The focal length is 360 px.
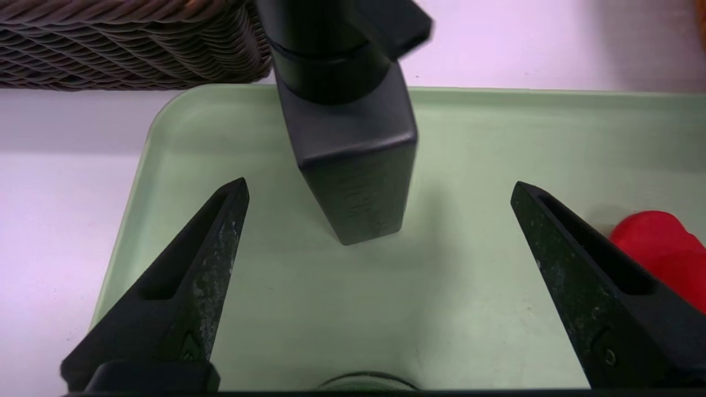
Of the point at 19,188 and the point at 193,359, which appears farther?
the point at 19,188

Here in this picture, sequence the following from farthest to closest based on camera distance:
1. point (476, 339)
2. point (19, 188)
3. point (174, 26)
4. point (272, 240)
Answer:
point (19, 188)
point (272, 240)
point (476, 339)
point (174, 26)

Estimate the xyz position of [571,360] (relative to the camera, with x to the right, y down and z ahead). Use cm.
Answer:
(10.2, 7.4, 16.3)

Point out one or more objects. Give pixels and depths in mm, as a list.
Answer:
- black pump bottle [353,166]: 96 mm
- green tray [331,309]: 180 mm

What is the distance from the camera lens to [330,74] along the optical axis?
0.274 feet

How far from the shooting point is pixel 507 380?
16.2cm

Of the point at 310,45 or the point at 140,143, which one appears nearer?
the point at 310,45

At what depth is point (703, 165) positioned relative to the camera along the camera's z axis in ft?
0.62

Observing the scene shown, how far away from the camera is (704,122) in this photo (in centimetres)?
19.9

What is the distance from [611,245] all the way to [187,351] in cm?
10.1

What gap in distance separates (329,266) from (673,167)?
0.635 feet

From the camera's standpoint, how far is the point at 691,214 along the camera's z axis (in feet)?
0.60

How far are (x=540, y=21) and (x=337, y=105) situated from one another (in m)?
0.21

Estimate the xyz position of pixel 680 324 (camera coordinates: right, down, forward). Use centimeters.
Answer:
(6.3, 2.4, 6.8)

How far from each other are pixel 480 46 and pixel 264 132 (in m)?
0.15

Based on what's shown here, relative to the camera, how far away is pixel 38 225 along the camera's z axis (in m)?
0.21

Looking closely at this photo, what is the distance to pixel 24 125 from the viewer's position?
0.24m

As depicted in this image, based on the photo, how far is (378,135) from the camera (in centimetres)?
9.2
